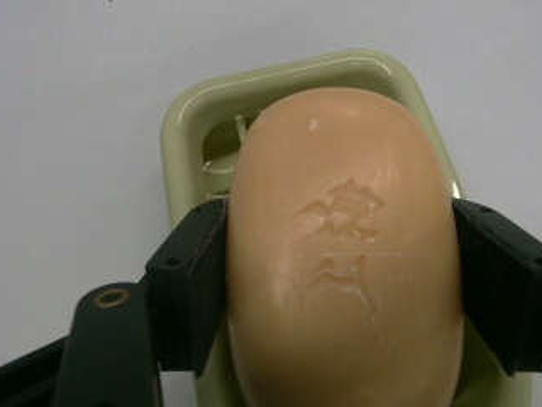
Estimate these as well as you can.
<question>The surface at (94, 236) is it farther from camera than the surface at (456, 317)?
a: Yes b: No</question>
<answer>a</answer>
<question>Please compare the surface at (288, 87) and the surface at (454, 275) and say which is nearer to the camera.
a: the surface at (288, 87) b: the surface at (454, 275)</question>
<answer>b</answer>
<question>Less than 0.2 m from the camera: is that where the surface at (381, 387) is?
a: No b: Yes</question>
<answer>b</answer>
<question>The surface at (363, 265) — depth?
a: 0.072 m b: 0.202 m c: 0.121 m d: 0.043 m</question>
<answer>a</answer>
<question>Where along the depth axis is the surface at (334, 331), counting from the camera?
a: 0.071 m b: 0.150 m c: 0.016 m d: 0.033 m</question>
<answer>a</answer>
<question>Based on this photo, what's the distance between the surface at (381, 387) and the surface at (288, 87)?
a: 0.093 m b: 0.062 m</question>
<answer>a</answer>
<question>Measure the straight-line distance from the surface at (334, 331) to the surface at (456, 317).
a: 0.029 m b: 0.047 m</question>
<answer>a</answer>
